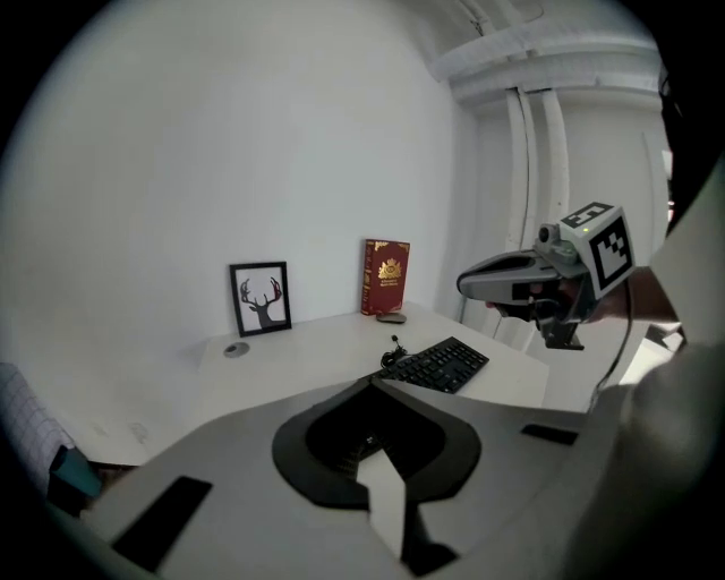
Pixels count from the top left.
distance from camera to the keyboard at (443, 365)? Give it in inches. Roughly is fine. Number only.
13
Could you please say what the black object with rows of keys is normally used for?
It is normally used for typing on a computer.
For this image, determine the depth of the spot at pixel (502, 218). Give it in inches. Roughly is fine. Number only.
30
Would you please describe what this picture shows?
A fisheye view over a gripper shows a white desk against a white wall with a framed picture, a red book, a mouse and a black keyboard, while another hand-held gripper device is held up on the right.
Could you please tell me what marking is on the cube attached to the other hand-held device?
It has black-and-white square marker patterns on its faces.
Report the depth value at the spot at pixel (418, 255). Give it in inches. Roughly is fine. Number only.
29
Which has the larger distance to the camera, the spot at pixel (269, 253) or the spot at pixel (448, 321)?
spot at pixel (448, 321)
